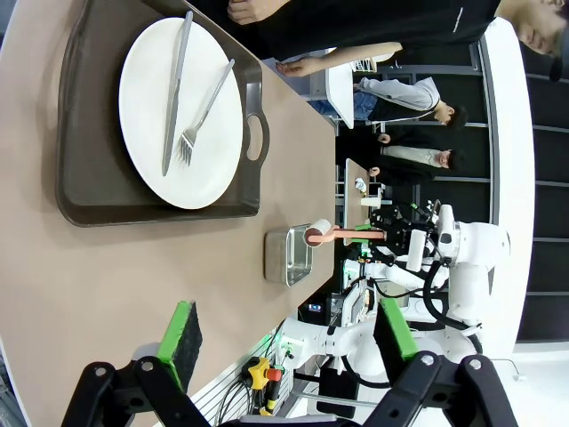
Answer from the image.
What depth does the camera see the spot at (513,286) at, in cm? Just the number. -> 383.5
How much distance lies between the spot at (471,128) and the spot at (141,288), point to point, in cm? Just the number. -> 490.2
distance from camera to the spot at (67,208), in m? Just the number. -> 0.247
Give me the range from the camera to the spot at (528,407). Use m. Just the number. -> 2.638
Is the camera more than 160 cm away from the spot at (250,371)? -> No.
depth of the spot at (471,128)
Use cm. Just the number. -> 403.1
